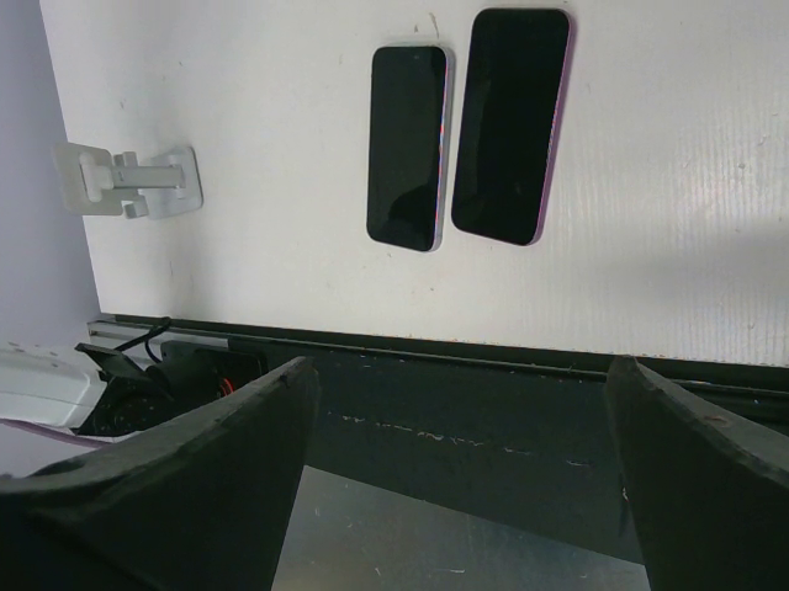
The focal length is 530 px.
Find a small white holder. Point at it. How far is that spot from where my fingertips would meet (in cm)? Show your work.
Where the fingertips would meet: at (463, 363), depth ~ 14.9 cm
Small white holder: at (109, 187), depth ~ 49.2 cm
Ahead = object depth - fingertip depth = 49.2 - 14.9 = 34.3 cm
Right of the fingertips ~ -33.4 cm
Down from the fingertips ~ -12.3 cm
Straight-line distance = sqrt(ahead**2 + right**2 + down**2) = sqrt(34.3**2 + (-33.4)**2 + (-12.3)**2) = 49.4 cm
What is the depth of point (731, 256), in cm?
29.9
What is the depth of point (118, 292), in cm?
70.9
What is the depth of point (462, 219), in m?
0.385
